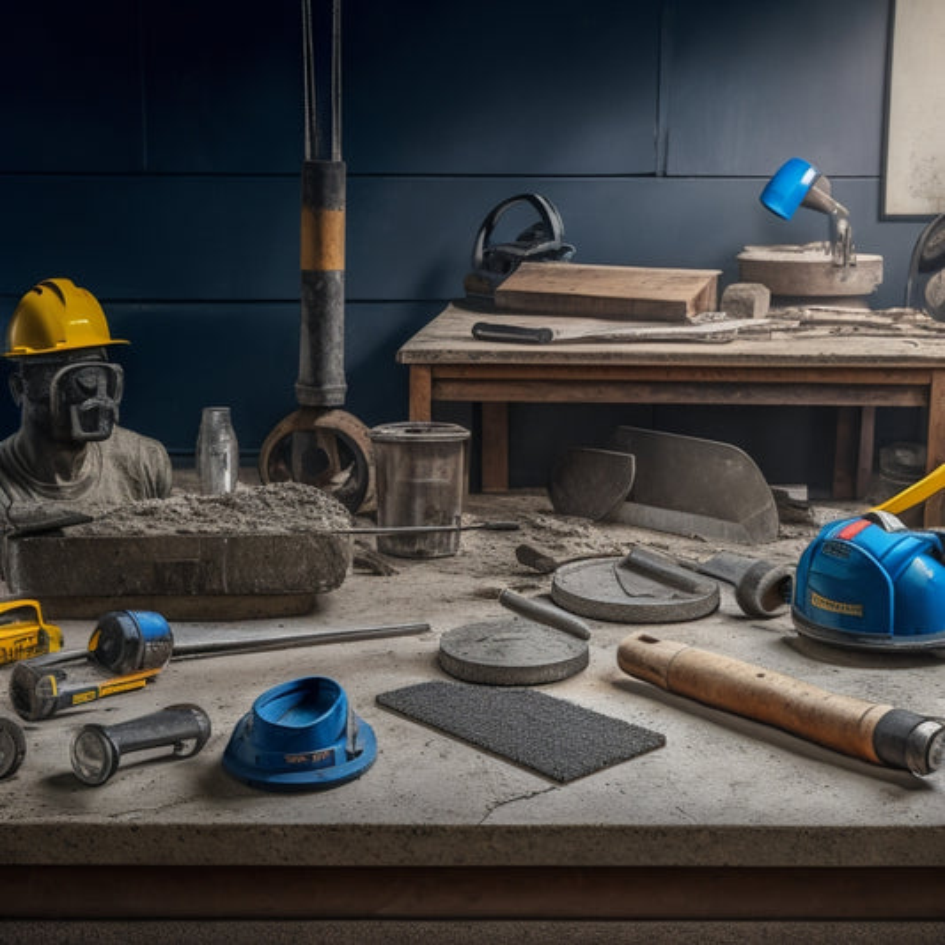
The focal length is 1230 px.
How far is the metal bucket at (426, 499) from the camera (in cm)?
303.7
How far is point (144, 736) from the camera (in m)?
1.77
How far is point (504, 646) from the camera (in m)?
2.21
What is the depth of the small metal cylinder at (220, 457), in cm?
376.4
